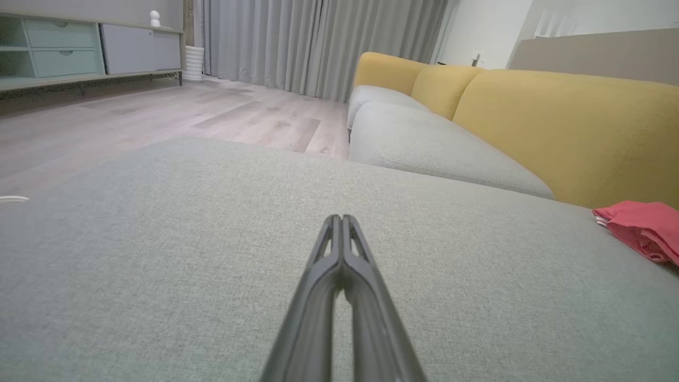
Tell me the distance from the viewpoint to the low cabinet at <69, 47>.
approx. 140.3 centimetres
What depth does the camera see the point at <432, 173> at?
approx. 67.8 centimetres
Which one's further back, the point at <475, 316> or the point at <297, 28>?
the point at <297, 28>
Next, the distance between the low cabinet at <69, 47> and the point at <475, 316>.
approx. 229.6 centimetres
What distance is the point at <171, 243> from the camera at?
approx. 22.0 centimetres
